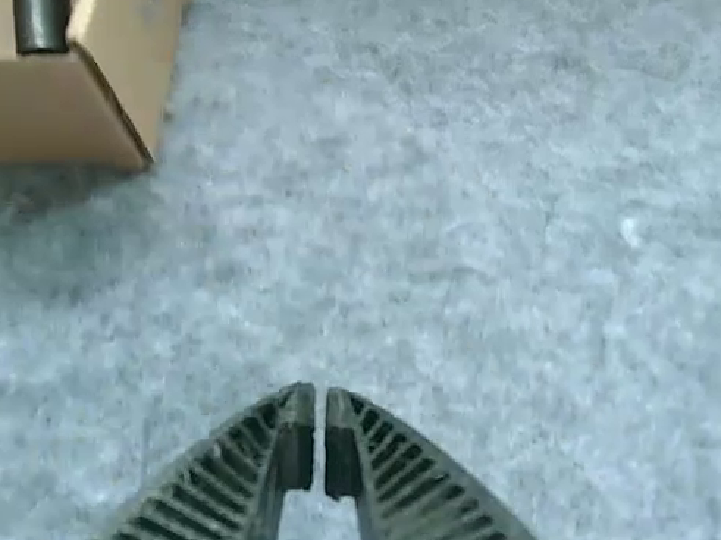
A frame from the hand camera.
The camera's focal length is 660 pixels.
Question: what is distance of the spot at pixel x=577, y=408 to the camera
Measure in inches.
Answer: The camera is 6.5 in from the spot at pixel x=577, y=408.

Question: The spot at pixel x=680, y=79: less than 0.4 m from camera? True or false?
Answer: True.

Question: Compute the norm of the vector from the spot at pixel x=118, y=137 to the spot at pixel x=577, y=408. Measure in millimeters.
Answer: I'd say 145 mm.

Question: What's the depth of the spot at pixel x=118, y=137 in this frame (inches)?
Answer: Somewhere near 7.5 in.

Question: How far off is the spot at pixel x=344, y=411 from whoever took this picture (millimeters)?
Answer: It's 115 mm away.

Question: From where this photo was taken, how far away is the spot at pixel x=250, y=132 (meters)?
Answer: It's roughly 0.208 m from the lens.

